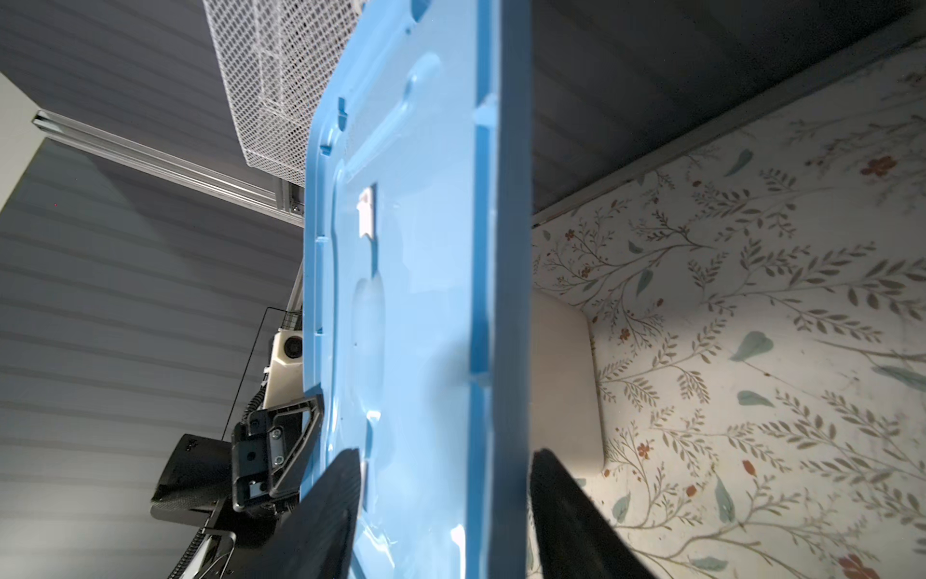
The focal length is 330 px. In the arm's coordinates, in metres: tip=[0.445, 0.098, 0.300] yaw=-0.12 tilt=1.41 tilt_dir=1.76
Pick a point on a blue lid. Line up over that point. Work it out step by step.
Blue lid: at (419, 153)
Going straight down, the gripper lands at: (857, 536)
Gap right in the image ~ 0.037 m (measured parallel to the ground, though from here the point appears left of the landing spot)
Gap up in the image ~ 0.085 m
Image right, in the arm's axes = (cos(yaw), sin(yaw)) = (cos(-0.12), sin(-0.12)) = (0.993, -0.120)
Image up, in the arm's axes = (-sin(yaw), cos(yaw)) = (0.120, 0.993)
Move = gap right * image right + gap up * image up = 0.037 * (0.993, -0.120) + 0.085 * (0.120, 0.993) = (0.047, 0.080) m
New position = tip + move = (0.445, 0.098) + (0.047, 0.080) = (0.492, 0.178) m
Distance to move = sqrt(0.047**2 + 0.080**2) = 0.093 m
Lined up already (within 0.02 m)? 0.093 >= 0.02, so no
